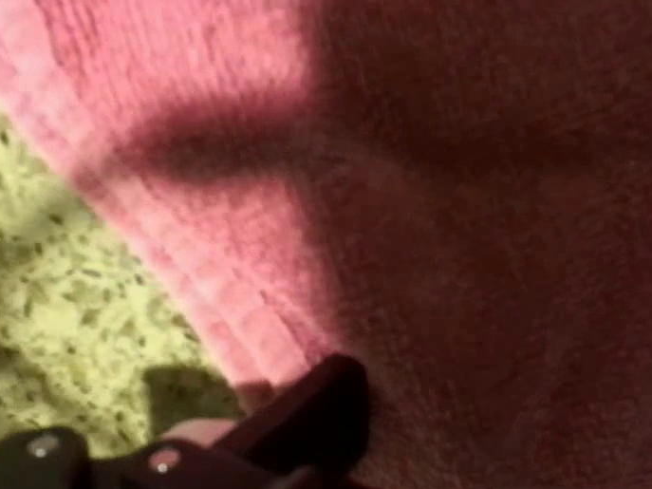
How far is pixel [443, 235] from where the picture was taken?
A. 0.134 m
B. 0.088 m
A

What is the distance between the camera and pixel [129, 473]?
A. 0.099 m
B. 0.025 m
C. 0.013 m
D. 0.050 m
A

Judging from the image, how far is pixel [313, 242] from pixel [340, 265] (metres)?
0.007 m

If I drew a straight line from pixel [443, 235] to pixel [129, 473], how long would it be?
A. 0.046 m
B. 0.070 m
B

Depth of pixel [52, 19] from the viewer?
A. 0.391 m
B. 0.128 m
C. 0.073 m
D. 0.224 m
B

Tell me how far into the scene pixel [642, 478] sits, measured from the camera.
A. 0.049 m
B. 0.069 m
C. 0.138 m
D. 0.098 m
C

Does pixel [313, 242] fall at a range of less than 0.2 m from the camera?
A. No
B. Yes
B

